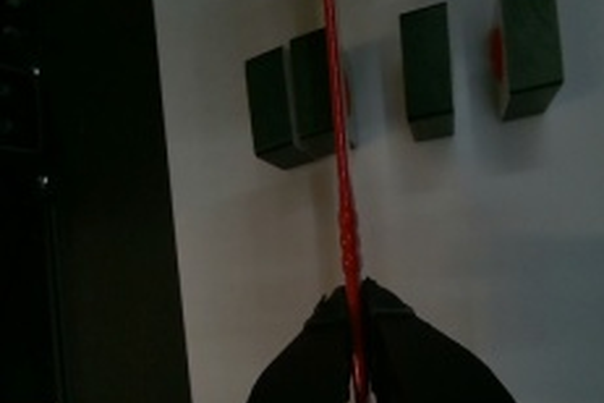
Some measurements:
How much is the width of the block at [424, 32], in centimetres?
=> 2.0
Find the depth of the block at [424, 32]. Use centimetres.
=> 18.2
